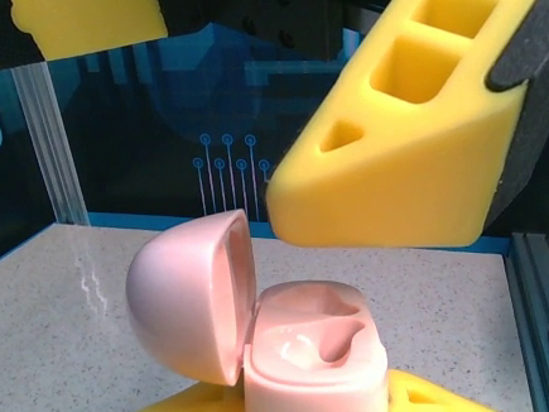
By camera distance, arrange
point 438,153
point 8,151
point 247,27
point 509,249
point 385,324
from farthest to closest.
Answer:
1. point 8,151
2. point 509,249
3. point 385,324
4. point 247,27
5. point 438,153

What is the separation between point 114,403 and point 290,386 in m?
0.455

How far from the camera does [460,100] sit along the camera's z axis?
0.217ft

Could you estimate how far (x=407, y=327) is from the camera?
514 mm

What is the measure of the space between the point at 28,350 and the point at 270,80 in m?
0.452

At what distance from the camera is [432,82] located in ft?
0.245

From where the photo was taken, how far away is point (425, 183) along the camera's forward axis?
2.86 inches

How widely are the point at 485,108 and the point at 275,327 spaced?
43mm

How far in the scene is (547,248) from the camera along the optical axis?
2.061 ft

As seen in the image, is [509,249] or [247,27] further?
[509,249]

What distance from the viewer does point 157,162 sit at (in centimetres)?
81.8

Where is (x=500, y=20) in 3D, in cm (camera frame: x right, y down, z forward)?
(3.2, -2.6, 6.8)

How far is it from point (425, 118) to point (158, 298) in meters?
0.043

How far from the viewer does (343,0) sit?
0.486 feet

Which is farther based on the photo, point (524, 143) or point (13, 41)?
point (13, 41)

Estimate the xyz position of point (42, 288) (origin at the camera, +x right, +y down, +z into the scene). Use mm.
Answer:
(-302, 108, 658)

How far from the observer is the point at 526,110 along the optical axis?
0.068 metres

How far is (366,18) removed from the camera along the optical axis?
148 mm

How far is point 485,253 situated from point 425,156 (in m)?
0.660

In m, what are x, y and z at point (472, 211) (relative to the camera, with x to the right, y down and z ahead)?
(0.033, 0.001, 0.080)

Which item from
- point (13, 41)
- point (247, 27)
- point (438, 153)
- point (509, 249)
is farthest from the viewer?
point (509, 249)

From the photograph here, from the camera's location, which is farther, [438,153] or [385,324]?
[385,324]

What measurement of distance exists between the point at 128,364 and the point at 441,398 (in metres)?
0.485
